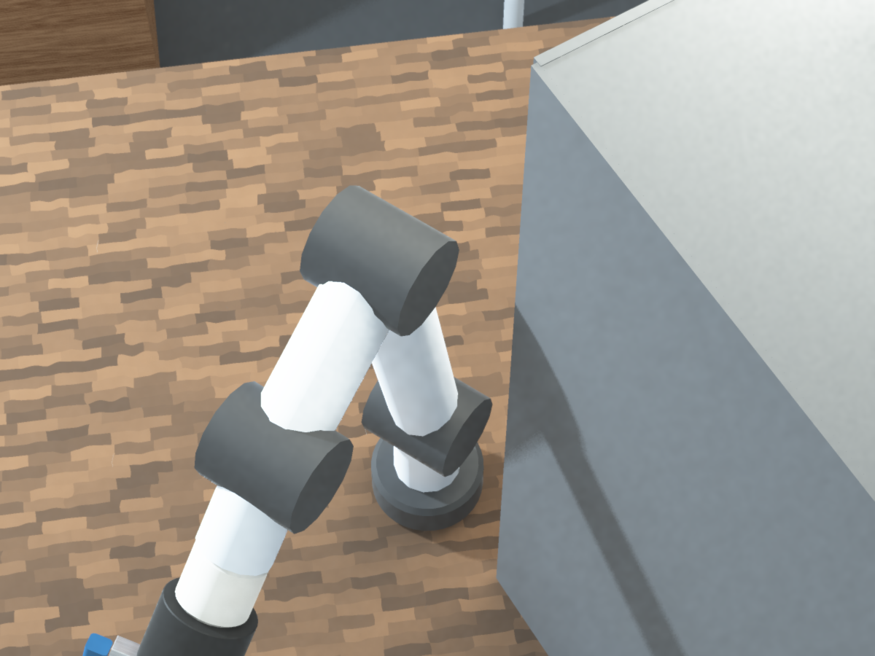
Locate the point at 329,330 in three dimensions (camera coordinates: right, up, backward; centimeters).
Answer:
(-6.3, -0.2, -120.3)

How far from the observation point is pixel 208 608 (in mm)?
1247

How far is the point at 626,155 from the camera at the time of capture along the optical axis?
0.97m

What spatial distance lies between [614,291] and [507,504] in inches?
15.91

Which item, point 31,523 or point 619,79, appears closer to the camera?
point 619,79

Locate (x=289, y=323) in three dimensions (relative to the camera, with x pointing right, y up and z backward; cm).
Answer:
(-12.0, 0.4, -165.5)

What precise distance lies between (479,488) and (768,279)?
65.0cm

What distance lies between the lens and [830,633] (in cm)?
99.6

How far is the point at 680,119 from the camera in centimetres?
97.9

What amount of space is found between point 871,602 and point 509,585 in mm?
608

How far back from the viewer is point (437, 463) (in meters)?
1.46

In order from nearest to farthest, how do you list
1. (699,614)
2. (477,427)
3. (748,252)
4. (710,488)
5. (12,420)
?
(748,252) → (710,488) → (699,614) → (477,427) → (12,420)

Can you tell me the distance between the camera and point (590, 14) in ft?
9.76

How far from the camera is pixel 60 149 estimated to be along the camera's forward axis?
1739 millimetres

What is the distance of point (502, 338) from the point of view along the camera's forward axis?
1648mm

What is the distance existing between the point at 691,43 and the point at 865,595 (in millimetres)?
279

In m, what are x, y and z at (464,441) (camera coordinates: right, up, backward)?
(0.020, -0.081, -1.473)

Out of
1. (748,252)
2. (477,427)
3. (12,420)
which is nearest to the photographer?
(748,252)

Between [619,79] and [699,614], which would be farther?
[699,614]

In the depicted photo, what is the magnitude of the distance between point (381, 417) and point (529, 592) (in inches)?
6.52

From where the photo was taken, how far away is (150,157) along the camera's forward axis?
5.693ft

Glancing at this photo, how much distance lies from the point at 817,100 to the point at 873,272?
0.321ft
